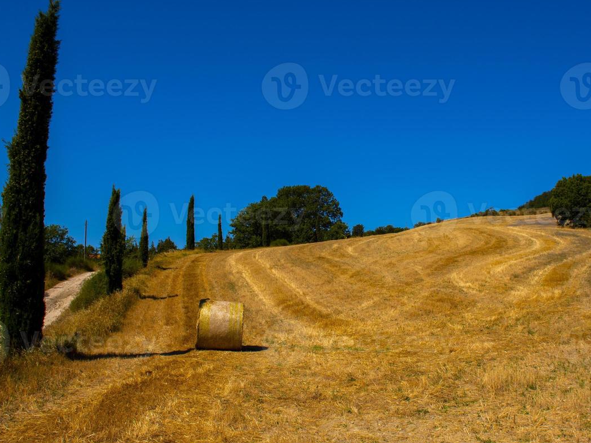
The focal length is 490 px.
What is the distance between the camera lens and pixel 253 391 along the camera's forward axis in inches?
376

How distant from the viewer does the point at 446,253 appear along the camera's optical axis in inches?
1244

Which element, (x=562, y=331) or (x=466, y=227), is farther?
(x=466, y=227)

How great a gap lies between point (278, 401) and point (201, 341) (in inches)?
224

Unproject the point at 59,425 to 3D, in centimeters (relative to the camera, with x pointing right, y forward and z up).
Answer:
(-352, 751, -307)

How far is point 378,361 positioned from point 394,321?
5202 millimetres

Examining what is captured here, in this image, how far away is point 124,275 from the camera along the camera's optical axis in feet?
115

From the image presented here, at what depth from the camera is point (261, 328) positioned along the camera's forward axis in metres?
17.7

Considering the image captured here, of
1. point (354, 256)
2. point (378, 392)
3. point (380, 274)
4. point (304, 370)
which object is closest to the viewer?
point (378, 392)

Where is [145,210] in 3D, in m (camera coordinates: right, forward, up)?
(-12.11, 40.75, 0.89)

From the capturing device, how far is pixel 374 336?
15094 millimetres

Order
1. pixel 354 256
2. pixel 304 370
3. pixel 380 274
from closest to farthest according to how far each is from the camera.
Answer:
pixel 304 370 → pixel 380 274 → pixel 354 256

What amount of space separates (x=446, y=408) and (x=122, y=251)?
21.9m

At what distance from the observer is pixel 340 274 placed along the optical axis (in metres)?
28.8

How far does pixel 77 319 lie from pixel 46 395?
957 centimetres

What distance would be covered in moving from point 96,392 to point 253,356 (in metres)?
4.62

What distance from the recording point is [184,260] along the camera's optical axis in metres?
45.6

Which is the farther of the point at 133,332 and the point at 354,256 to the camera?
the point at 354,256

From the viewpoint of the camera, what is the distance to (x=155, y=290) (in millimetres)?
29148

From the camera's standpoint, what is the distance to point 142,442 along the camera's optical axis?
6925 millimetres

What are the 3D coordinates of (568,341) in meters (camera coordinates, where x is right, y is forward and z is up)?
(7.19, 12.48, -3.16)

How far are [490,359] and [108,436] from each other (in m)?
8.50

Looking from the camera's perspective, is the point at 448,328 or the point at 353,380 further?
the point at 448,328
